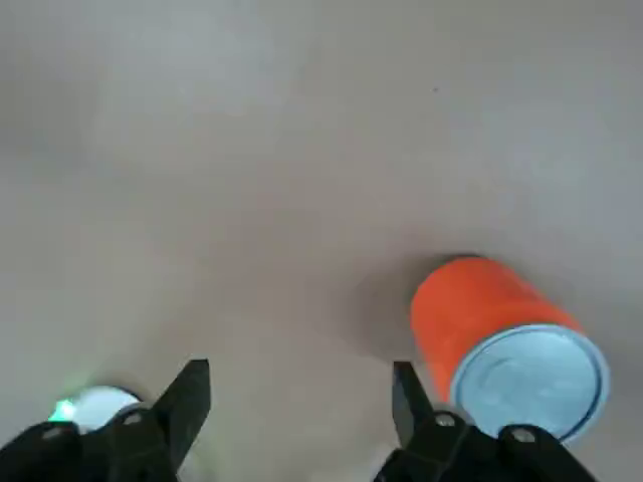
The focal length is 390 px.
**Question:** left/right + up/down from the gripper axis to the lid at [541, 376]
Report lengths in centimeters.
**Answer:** Right: 23.7 centimeters; down: 12.0 centimeters

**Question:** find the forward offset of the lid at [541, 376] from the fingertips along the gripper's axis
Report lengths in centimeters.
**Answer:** 24.9 centimeters

